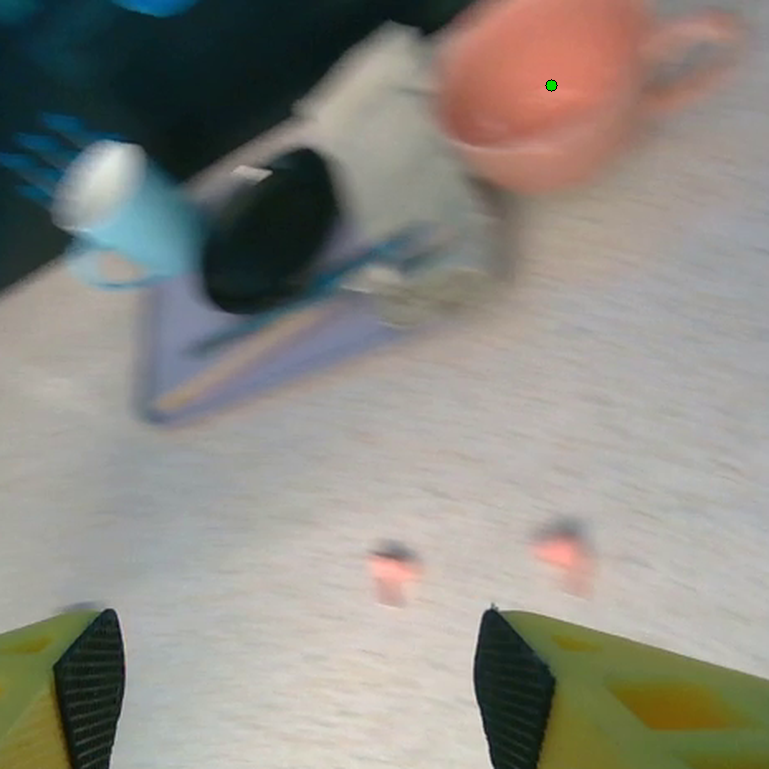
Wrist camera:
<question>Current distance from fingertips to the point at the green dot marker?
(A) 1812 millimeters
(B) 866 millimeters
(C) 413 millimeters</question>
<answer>C</answer>
